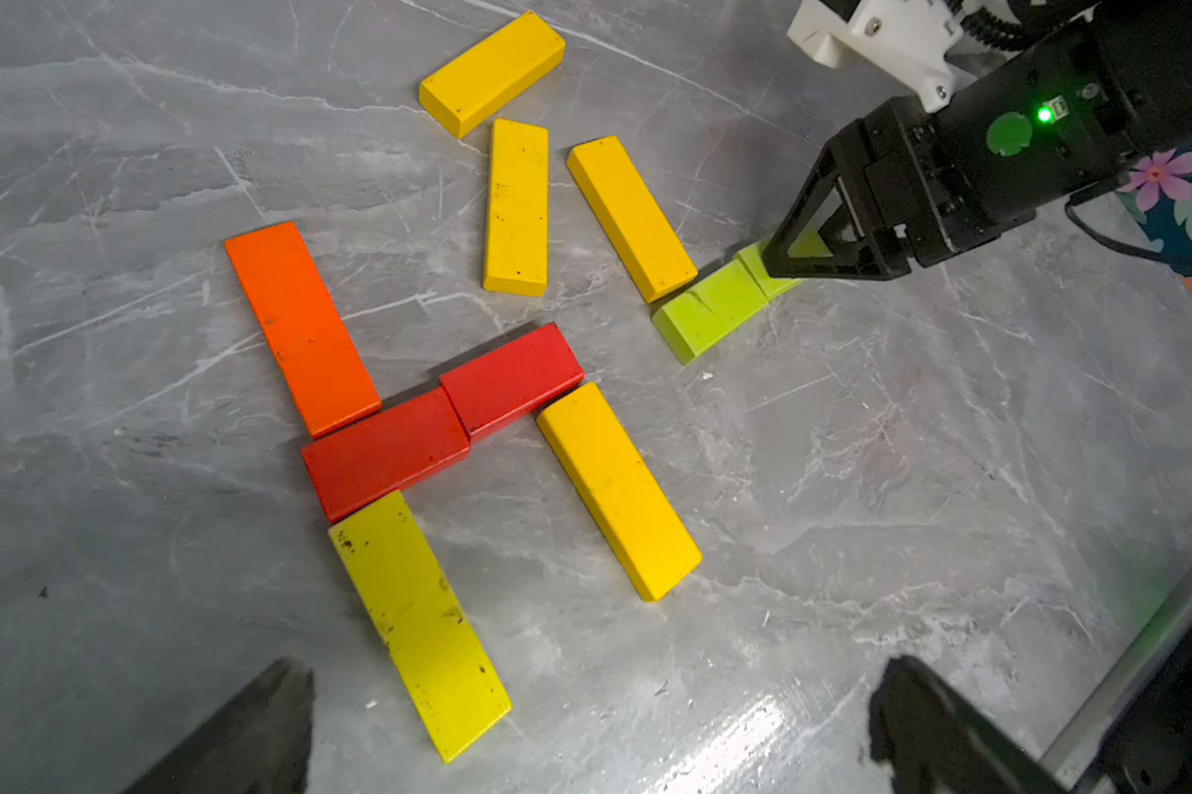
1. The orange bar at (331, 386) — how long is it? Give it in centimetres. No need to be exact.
~9 cm
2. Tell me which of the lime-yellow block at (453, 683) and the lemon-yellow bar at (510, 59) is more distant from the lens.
The lemon-yellow bar
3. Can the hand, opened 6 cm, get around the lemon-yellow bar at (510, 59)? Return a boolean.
True
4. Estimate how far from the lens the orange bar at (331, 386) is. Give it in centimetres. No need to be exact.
~24 cm
